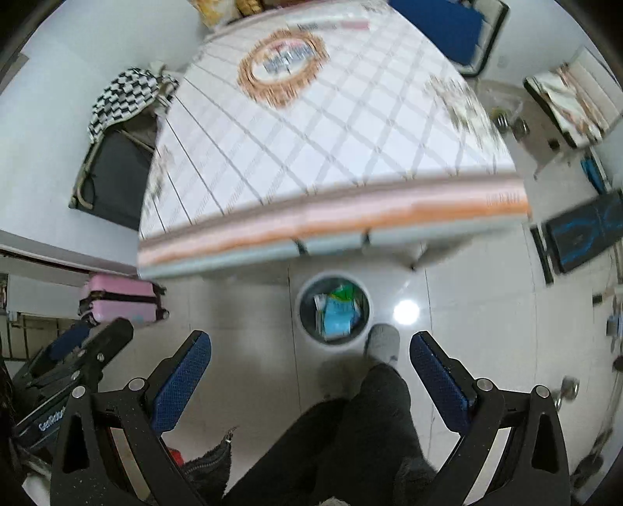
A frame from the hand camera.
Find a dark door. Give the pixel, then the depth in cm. I can't tell, because I don't see any dark door.
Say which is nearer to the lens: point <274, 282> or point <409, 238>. Point <409, 238>.
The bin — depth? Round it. 80 cm.
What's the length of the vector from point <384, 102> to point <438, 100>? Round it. 10 cm.
